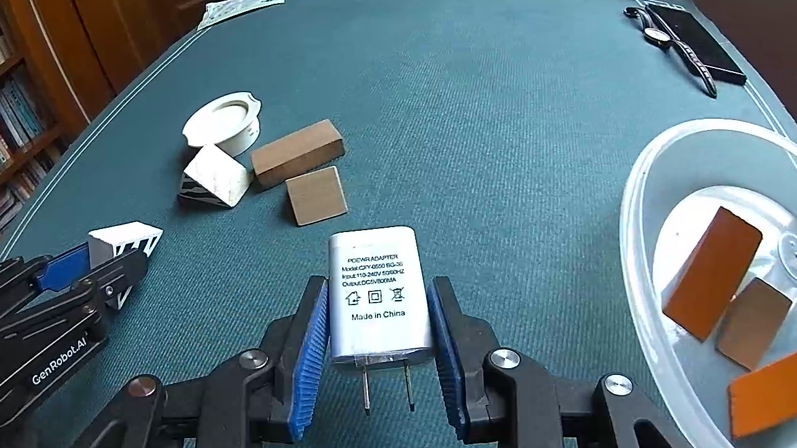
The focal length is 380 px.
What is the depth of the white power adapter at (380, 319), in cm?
10.9
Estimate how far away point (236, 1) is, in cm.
55.3
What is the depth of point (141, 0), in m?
0.893
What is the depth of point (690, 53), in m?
0.256
